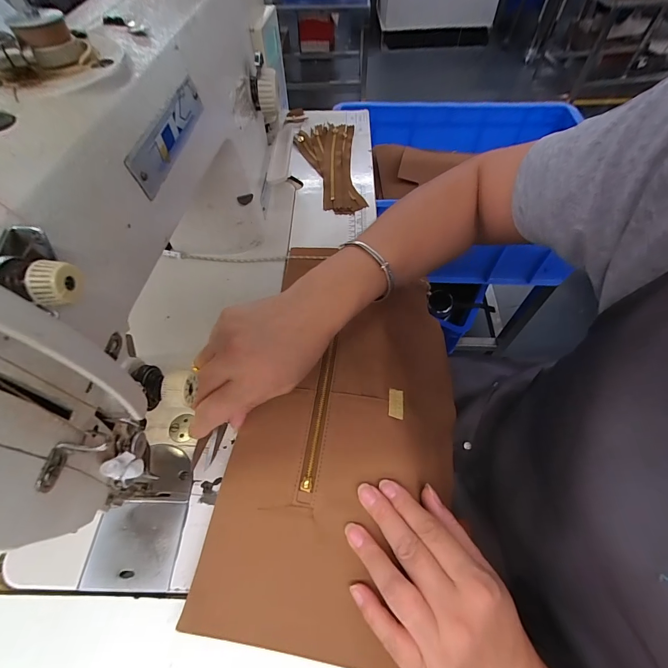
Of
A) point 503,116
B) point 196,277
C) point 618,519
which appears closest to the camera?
point 618,519

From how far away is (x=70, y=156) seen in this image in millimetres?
147

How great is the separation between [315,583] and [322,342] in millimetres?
171

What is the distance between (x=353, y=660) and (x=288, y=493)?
0.354 ft

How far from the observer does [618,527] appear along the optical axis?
7.91 inches

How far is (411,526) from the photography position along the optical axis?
0.787 feet

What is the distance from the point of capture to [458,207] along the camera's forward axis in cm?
31.2

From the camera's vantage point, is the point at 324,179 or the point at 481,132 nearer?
the point at 324,179

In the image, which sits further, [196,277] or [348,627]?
[196,277]

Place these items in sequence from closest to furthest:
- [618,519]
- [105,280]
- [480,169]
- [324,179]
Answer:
[105,280]
[618,519]
[480,169]
[324,179]

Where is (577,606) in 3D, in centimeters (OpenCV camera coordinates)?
(16.4, 18.3, 22.6)

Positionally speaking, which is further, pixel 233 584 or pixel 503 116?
pixel 503 116

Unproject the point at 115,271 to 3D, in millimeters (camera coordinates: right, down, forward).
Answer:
(-108, -31, 167)

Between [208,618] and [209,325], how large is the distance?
0.801 feet

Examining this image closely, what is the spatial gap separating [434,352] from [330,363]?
12.8cm

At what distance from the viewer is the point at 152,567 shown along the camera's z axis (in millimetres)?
245

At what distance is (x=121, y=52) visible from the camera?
0.182 metres

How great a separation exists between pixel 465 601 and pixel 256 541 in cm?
14.4

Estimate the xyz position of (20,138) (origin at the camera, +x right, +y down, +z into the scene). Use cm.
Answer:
(-12.9, -8.0, 13.9)

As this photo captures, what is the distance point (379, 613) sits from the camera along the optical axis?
22.0 cm

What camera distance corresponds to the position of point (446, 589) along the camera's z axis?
21.4 centimetres

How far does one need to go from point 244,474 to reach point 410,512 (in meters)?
0.131

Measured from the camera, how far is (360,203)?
1.478 feet
